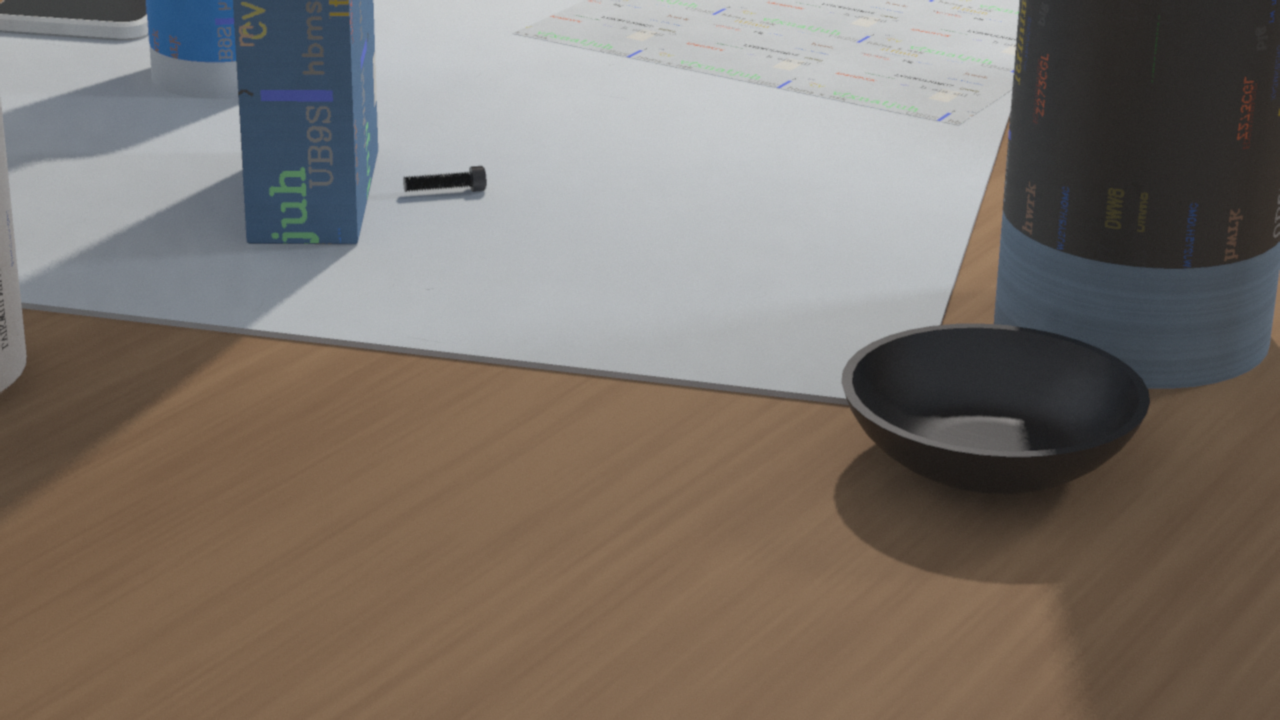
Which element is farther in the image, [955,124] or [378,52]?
[378,52]

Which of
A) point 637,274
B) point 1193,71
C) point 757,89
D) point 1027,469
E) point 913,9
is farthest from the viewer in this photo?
point 913,9

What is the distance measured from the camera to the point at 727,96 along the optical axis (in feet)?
3.308

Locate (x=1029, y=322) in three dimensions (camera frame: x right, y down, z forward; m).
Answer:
(0.122, -0.012, 0.785)

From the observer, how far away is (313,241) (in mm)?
861

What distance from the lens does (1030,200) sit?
2.531 ft

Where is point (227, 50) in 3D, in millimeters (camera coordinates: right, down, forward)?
(-162, -122, 989)

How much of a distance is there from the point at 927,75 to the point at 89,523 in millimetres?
469

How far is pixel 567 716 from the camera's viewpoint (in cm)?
60.2

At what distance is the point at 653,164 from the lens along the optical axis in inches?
36.89

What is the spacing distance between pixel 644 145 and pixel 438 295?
160 millimetres

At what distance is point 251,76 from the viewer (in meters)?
0.835

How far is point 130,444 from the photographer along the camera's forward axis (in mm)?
729

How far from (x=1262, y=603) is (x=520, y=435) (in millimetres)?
218

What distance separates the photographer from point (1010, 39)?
1080mm

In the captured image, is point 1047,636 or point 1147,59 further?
point 1147,59

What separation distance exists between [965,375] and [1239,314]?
0.090 m

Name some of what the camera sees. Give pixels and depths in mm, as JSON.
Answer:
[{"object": "bowl", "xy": [994, 405], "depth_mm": 748}]
